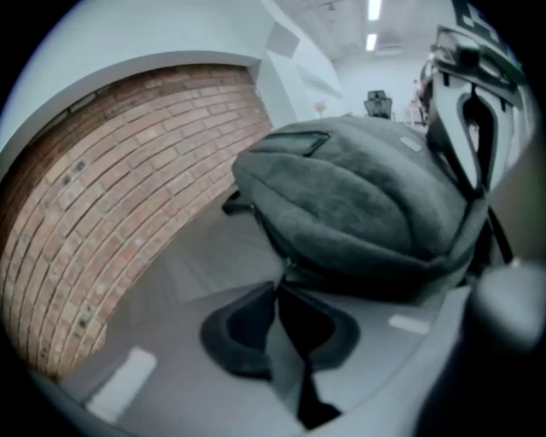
Depth-wise, the spot at pixel (202, 234) or the spot at pixel (243, 147): which comes first?

The spot at pixel (202, 234)

Depth-wise, the spot at pixel (296, 101) or the spot at pixel (203, 173): which comes first?

The spot at pixel (203, 173)

Depth-wise, the spot at pixel (194, 210) or the spot at pixel (188, 279): which comes first?

The spot at pixel (188, 279)

Report the depth value at the spot at pixel (161, 161).

Around 375 millimeters

